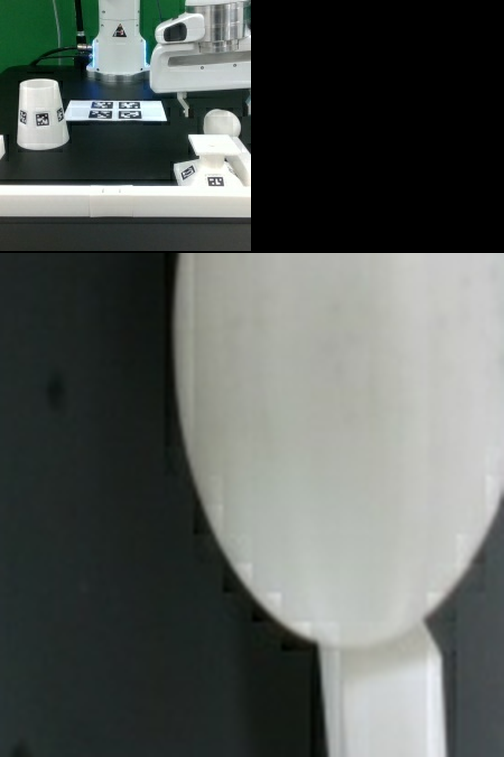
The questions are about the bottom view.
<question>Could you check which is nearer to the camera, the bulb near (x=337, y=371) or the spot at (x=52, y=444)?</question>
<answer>The bulb near (x=337, y=371).</answer>
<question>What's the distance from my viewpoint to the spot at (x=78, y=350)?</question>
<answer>5.0 in.</answer>
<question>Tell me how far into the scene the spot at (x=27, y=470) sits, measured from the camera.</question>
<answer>5.2 in.</answer>
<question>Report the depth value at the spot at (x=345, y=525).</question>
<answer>3.7 in.</answer>
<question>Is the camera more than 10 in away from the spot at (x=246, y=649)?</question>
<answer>No.</answer>
